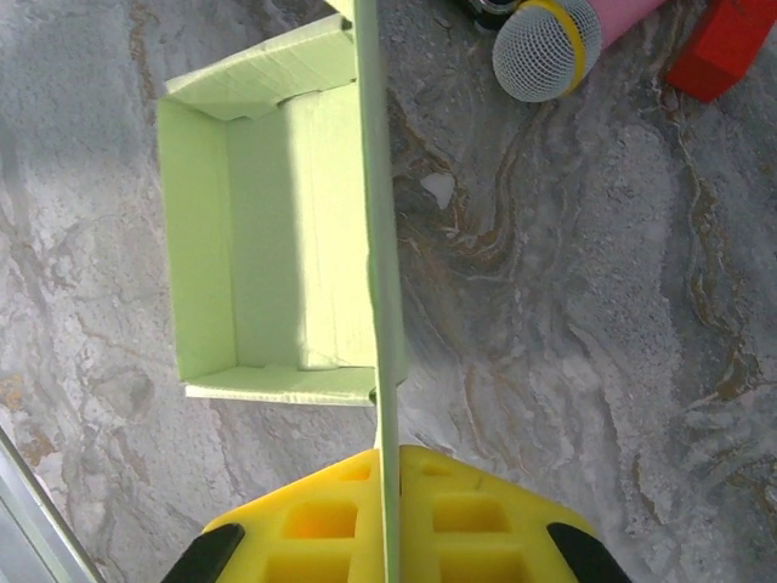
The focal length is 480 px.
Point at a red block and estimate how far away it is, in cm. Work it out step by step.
Pixel: (721, 49)
Edges: (697, 26), (753, 60)
Span in pixels = √((753 - 697)² + (60 - 26)²) = 66 px
Physical span ≈ 3.5 cm
Distance = focal length · physical span / span in pixels = 480 · 3.5 / 66 = 25.5 cm
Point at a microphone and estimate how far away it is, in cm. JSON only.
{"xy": [549, 45], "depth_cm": 23.6}
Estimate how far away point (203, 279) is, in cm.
24.6
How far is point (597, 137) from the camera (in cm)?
27.9
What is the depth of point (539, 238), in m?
0.276
